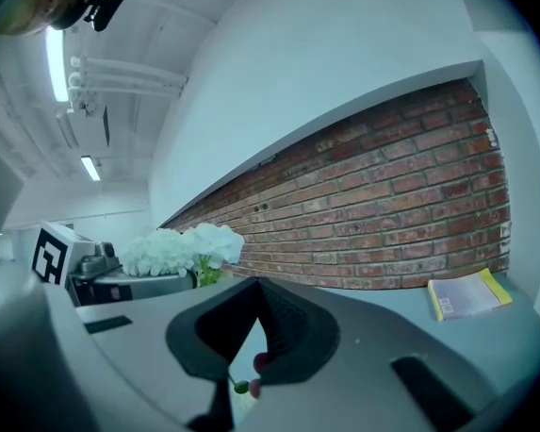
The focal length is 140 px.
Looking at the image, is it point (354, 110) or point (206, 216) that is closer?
point (354, 110)

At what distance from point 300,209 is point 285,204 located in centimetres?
8.6

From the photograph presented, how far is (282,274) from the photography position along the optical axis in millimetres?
776

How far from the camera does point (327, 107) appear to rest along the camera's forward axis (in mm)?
372

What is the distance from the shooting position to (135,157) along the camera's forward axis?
2.385m

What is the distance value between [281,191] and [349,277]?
50.2 cm

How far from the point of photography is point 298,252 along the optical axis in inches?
27.25

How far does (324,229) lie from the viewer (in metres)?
0.593

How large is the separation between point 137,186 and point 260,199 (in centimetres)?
449.4

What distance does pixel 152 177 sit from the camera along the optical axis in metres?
2.825

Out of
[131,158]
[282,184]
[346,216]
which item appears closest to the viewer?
[346,216]

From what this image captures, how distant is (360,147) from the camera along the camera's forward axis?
0.449 m

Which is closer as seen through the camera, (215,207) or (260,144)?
(260,144)

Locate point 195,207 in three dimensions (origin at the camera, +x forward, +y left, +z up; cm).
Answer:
(142.0, 80.6, 8.2)

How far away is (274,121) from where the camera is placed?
0.502m

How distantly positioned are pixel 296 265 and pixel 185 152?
4.382 ft

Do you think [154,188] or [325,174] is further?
[154,188]

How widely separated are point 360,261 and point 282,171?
1.747ft

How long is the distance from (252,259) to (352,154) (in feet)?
2.683

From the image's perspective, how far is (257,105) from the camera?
1.769 feet

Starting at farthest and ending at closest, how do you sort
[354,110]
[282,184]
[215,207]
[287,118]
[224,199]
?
[215,207] > [224,199] > [282,184] > [287,118] > [354,110]

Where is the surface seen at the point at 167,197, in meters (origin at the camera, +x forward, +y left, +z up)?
(1.763, 1.489, 0.256)

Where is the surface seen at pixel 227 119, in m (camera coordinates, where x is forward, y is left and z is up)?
(0.683, 0.235, 0.547)
